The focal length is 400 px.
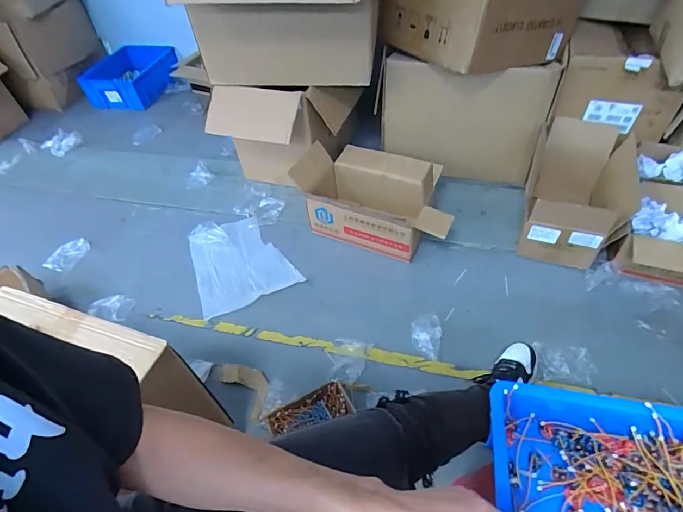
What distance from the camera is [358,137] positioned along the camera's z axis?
1.516 m

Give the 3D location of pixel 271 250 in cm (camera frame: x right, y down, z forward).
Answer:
(-23.9, -1.8, 135.8)

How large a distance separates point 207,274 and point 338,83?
2.531 ft

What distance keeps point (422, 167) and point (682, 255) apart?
2.373 ft

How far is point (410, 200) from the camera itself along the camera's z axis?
54.46 inches

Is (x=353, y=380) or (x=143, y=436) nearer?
(x=143, y=436)

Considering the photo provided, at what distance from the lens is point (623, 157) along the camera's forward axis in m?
1.286

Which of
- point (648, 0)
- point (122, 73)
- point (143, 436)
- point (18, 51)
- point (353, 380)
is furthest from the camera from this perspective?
point (122, 73)

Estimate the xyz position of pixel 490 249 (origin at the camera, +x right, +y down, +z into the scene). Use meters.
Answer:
(0.505, -0.021, 1.342)

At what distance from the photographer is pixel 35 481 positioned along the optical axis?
0.254 m

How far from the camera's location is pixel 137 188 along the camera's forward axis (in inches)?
68.30

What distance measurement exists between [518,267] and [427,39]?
2.525 ft

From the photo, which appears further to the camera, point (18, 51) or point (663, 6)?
point (18, 51)

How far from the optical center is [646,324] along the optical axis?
43.30 inches

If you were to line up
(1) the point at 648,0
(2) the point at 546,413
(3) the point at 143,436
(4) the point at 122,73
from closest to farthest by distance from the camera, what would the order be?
1. (3) the point at 143,436
2. (2) the point at 546,413
3. (1) the point at 648,0
4. (4) the point at 122,73

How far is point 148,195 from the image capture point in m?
1.685

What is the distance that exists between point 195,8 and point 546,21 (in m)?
1.013

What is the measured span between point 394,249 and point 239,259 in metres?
0.522

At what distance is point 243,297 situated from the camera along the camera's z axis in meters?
1.321

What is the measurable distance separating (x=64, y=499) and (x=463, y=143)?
1.502m

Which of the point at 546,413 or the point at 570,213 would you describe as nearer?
the point at 546,413

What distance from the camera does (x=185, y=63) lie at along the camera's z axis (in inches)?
77.22

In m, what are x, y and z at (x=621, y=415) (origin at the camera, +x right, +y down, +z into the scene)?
(0.333, 0.190, 0.472)
